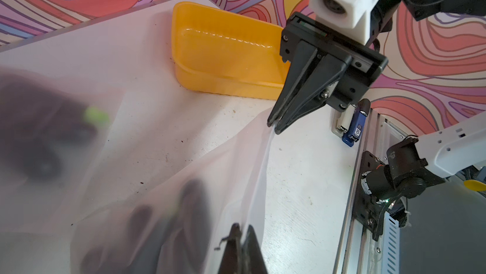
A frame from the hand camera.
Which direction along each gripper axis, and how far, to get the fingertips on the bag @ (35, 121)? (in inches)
Move the gripper 12.9 in to the left, 2.0 in down and 8.6 in forward.
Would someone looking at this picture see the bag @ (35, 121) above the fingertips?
Yes.
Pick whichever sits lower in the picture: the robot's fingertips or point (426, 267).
In the picture, point (426, 267) appears lower than the robot's fingertips.
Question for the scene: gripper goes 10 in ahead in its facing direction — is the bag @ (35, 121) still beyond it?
No.
